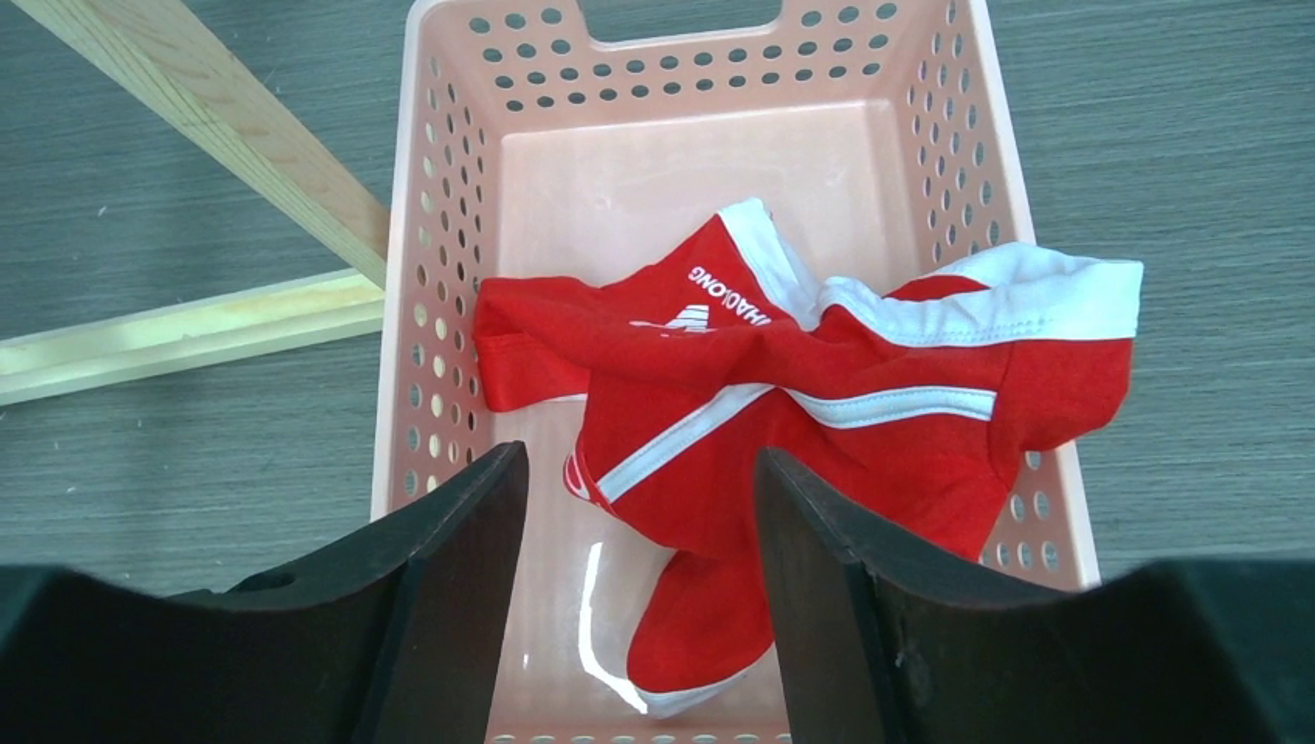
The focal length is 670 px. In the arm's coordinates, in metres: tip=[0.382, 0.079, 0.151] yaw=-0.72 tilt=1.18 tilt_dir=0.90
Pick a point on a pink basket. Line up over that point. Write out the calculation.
Pink basket: pixel (582, 143)
Spot straight below the gripper: (670, 507)
Error right in the picture ~ -0.043 m
Error up in the picture ~ 0.181 m
Picture right, in the arm's axes = (cos(yaw), sin(yaw)) = (cos(-0.72), sin(-0.72)) = (0.752, -0.659)
Picture up, in the arm's axes = (-sin(yaw), cos(yaw)) = (0.659, 0.752)
Move = error right * picture right + error up * picture up = -0.043 * (0.752, -0.659) + 0.181 * (0.659, 0.752) = (0.087, 0.164) m
Goal = tip + move = (0.382, 0.079) + (0.087, 0.164) = (0.469, 0.243) m
Length of the move = sqrt(0.087**2 + 0.164**2) = 0.186 m
Lined up already (within 0.02 m)? 0.186 >= 0.02, so no
